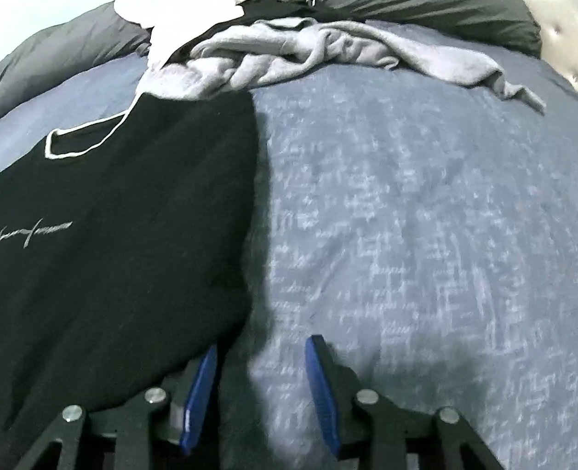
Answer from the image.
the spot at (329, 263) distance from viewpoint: 0.150 m
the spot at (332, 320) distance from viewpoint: 0.132 m
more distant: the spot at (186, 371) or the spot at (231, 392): The spot at (231, 392)
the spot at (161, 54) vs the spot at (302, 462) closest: The spot at (302, 462)
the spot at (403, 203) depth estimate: 0.169 m
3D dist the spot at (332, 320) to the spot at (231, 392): 0.060 m
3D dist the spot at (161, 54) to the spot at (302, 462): 0.488 m
